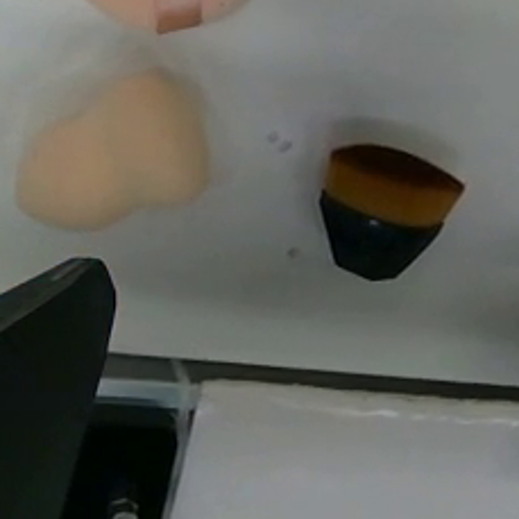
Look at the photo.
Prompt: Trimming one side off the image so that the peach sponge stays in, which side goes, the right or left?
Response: right

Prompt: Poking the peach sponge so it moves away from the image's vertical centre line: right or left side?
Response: right

